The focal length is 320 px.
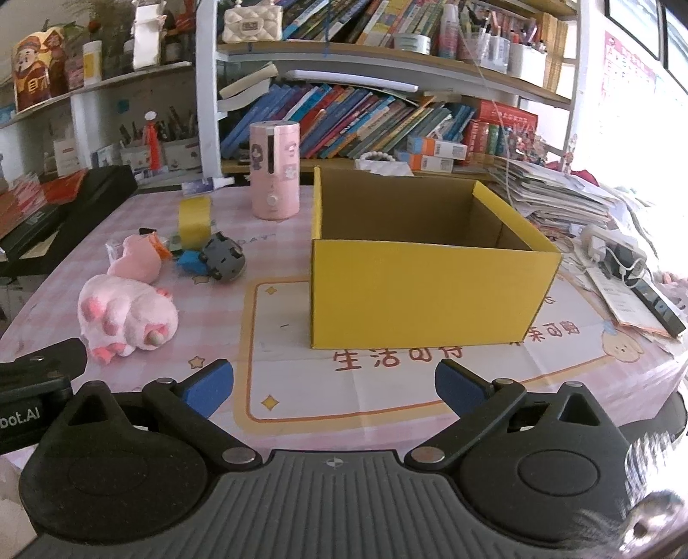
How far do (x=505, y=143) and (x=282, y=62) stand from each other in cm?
62.3

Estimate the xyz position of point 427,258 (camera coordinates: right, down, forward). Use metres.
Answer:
(0.075, -0.022, 0.247)

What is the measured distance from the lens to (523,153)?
28.06 inches

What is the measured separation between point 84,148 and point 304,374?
887mm

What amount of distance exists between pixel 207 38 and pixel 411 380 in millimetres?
708

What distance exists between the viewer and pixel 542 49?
20.09 inches

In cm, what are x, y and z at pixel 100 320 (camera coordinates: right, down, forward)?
(-20.7, 3.1, 23.3)

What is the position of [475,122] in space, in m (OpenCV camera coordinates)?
(0.380, -0.435, 0.713)

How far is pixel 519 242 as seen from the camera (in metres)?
0.322

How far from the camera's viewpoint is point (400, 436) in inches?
9.20

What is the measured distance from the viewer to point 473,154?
2.511 feet

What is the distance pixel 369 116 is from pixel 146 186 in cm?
58.6

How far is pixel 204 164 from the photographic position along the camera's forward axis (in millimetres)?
644

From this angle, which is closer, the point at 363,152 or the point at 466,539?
the point at 466,539

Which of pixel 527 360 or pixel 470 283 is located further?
pixel 527 360

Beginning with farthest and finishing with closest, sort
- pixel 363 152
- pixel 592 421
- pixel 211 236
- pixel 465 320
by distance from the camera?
pixel 363 152 → pixel 211 236 → pixel 465 320 → pixel 592 421

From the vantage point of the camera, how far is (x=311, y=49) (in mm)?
555

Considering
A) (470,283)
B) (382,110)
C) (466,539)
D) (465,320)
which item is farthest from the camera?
(382,110)

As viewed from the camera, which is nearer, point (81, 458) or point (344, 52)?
point (81, 458)

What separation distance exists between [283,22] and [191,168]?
18.25 inches

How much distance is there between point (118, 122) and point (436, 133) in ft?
3.192

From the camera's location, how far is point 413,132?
0.725 metres

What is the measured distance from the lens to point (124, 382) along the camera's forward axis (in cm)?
24.9
